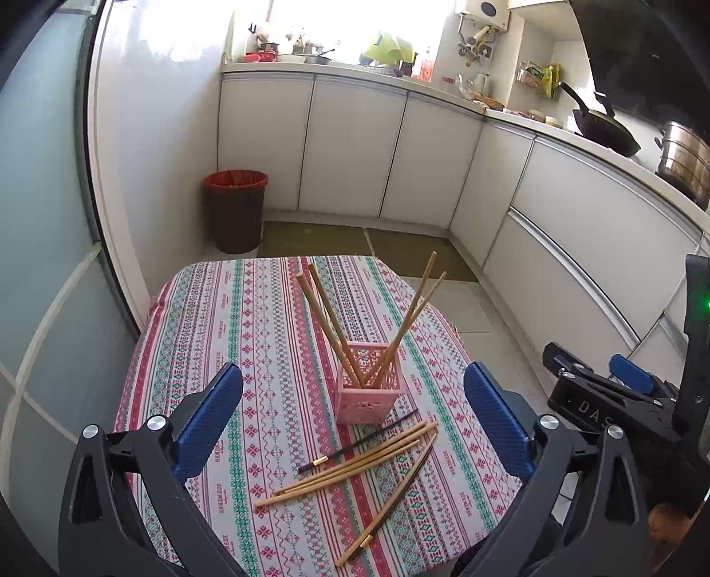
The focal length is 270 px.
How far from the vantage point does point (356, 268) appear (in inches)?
25.46

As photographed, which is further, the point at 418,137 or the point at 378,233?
the point at 378,233

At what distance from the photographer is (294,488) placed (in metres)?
0.270

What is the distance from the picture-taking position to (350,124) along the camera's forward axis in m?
1.035

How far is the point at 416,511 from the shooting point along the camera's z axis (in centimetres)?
26.6

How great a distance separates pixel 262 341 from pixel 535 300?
88.3cm

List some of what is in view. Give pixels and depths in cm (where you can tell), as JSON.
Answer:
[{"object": "patterned tablecloth", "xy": [249, 337], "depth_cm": 44.6}, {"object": "red-lined bin", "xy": [235, 208], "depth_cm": 93.8}, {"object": "pink lattice holder", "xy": [369, 385]}]

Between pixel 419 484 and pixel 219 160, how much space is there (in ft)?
4.398

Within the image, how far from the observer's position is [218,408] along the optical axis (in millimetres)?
88

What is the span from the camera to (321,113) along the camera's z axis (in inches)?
38.79

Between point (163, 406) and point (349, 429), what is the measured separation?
11.10 inches

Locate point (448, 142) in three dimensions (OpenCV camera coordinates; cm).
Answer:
(44.9, -70.9, 112.1)

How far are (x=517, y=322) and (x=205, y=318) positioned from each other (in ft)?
3.327

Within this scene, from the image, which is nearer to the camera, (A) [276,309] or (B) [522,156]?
(A) [276,309]

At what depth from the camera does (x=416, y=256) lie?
1296 millimetres

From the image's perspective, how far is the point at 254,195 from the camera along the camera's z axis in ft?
3.110

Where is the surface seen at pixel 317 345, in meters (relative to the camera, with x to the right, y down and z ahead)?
(-0.066, 0.094, 0.465)

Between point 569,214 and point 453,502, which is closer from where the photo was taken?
point 453,502
